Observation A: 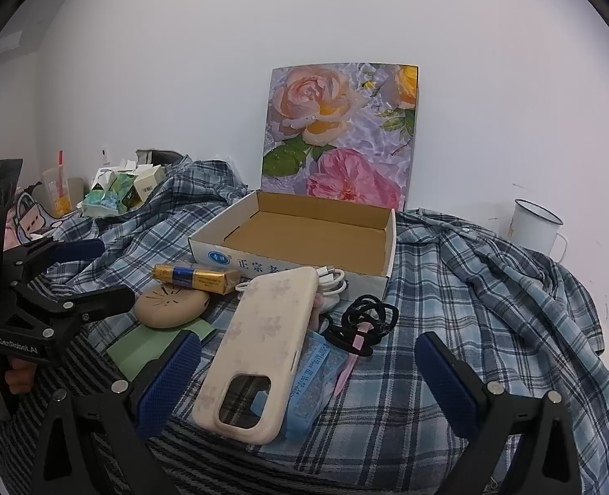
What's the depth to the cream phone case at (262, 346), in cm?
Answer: 15.9
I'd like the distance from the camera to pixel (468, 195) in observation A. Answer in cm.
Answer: 42.1
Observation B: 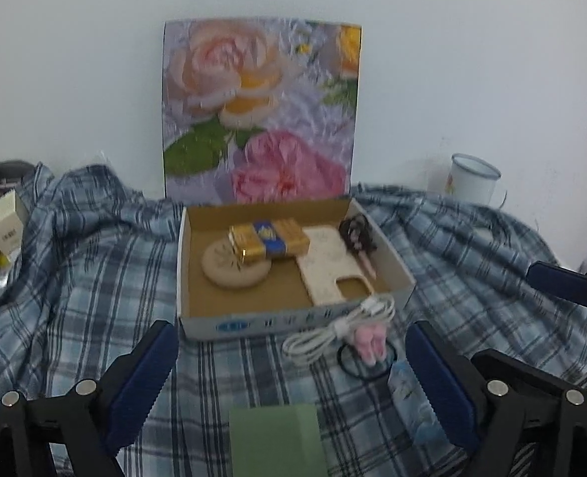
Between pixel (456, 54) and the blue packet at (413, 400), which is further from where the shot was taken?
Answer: pixel (456, 54)
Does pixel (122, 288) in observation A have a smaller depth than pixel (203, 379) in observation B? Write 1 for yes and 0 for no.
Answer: 1
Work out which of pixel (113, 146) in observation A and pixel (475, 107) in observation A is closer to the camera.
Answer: pixel (475, 107) in observation A
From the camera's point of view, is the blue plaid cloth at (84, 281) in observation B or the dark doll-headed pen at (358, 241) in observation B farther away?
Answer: dark doll-headed pen
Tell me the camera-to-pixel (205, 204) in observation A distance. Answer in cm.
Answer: 47.1
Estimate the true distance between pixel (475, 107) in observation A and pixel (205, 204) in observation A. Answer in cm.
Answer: 55.7
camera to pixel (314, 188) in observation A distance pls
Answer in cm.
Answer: 47.2
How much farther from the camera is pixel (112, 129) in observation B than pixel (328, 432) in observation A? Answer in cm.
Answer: 28.0
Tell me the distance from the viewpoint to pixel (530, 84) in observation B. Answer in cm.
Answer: 49.8
